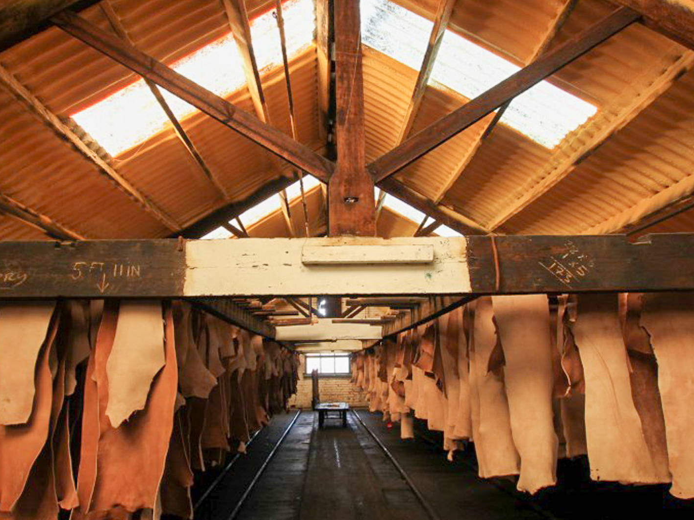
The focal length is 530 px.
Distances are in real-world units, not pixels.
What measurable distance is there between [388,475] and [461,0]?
21.3 feet

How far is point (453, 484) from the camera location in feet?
23.5

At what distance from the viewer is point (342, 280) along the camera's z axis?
2.50 m

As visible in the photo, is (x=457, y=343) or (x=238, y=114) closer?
(x=238, y=114)

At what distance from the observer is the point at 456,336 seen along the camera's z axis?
433cm

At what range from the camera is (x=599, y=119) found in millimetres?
5634

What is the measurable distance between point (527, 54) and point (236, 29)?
9.83ft

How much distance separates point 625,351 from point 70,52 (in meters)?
4.97

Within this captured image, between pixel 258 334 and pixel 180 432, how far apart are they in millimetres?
4382

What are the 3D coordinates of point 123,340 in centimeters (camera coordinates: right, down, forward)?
(-101, 36, 238)

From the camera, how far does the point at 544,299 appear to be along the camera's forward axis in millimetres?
2825

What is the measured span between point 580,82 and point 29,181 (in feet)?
19.9

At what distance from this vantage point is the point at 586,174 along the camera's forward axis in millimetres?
6627

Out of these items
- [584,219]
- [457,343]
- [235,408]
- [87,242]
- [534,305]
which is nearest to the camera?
[87,242]

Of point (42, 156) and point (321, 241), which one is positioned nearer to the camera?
point (321, 241)

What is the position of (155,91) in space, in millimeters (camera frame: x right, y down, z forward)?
(-2107, -1848, 5677)

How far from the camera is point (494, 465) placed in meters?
2.96

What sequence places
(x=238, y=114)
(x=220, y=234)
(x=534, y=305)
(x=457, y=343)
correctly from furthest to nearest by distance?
1. (x=220, y=234)
2. (x=457, y=343)
3. (x=238, y=114)
4. (x=534, y=305)

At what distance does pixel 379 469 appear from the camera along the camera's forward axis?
8554mm

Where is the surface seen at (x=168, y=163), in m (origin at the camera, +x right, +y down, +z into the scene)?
(-2.58, -1.39, 7.51)

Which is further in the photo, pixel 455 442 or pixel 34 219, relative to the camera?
pixel 34 219

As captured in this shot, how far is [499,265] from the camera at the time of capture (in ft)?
8.10

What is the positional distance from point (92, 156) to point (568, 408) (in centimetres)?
567
